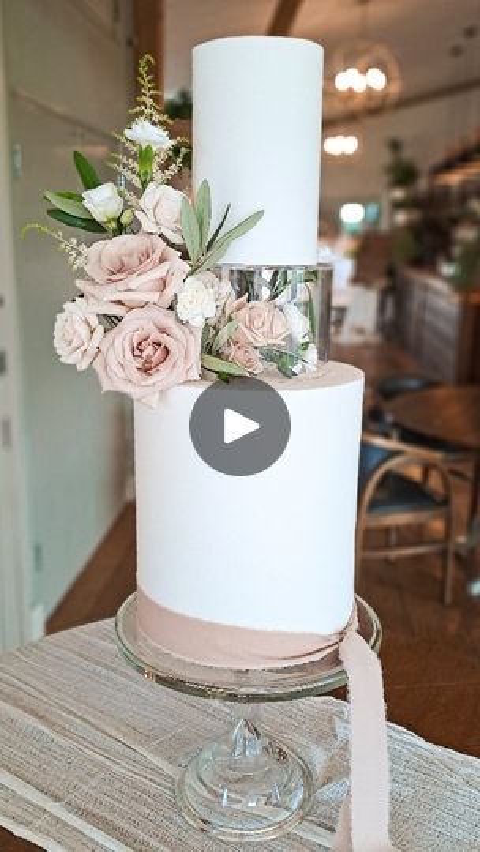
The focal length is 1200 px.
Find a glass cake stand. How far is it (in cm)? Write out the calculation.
Position in the image: (245, 751)
Opposite edges: (135, 594), (270, 837)
Span in the image = sqrt((270 - 135)^2 + (837 - 594)^2) = 278 px
Actual span ≈ 25.2 cm
Depth = focal length * actual span / span in the image = 1200 * 25.2 / 278 = 108.8 cm
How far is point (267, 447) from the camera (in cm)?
100.6
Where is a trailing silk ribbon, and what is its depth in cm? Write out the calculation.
Position in the image: (296, 652)
Opposite edges: (138, 592), (393, 848)
Span in the image = sqrt((393 - 138)^2 + (848 - 592)^2) = 361 px
Actual span ≈ 31.1 cm
Depth = focal length * actual span / span in the image = 1200 * 31.1 / 361 = 103.4 cm
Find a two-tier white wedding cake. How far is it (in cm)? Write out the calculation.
Position in the image: (307, 497)
Opposite edges: (245, 663), (269, 38)
Span in the image = sqrt((269 - 245)^2 + (663 - 38)^2) = 625 px
Actual span ≈ 53.7 cm
Depth = focal length * actual span / span in the image = 1200 * 53.7 / 625 = 103.1 cm
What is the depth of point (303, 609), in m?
1.04
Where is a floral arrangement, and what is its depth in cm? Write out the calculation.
Position in the image: (163, 273)
Opposite edges: (78, 153), (223, 377)
Span in the image = sqrt((223 - 78)^2 + (377 - 153)^2) = 267 px
Actual span ≈ 21.9 cm
Depth = focal length * actual span / span in the image = 1200 * 21.9 / 267 = 98.4 cm
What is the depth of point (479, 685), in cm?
130.8
